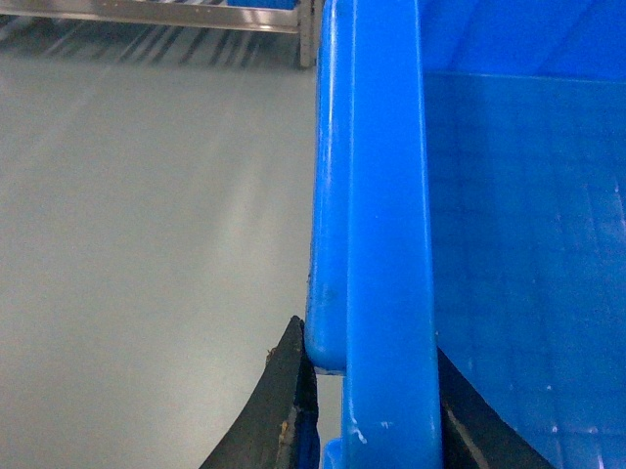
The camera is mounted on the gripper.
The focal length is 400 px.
> i need the depth for the spot at column 606, row 398
21.9cm
> Could you estimate how far the spot at column 351, row 333 is from the camera?
6.6cm
> How far off is the spot at column 544, row 359 from whoever took this picture?
22.2cm
> Measured from the camera, is the spot at column 598, row 216 farther than the spot at column 469, row 419? Answer yes or no.
Yes
> How far back from the lens is the spot at column 583, row 418?
21.3cm
> Give the depth of the spot at column 538, row 189 relative to the camera.
25.5cm
